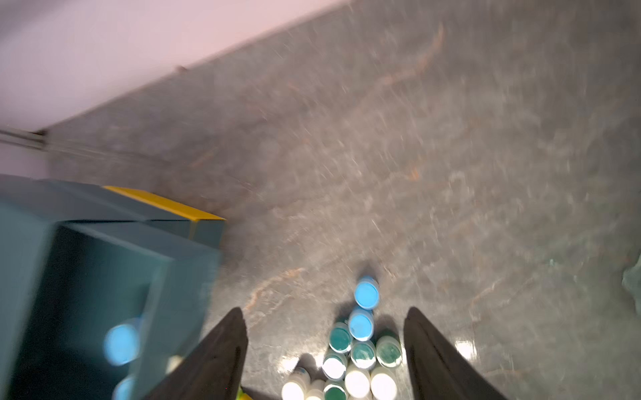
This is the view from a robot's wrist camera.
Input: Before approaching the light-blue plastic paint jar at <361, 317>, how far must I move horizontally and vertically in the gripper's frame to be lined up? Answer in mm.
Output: right: 52 mm and down: 189 mm
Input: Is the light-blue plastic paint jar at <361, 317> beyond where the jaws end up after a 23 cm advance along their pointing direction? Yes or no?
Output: no
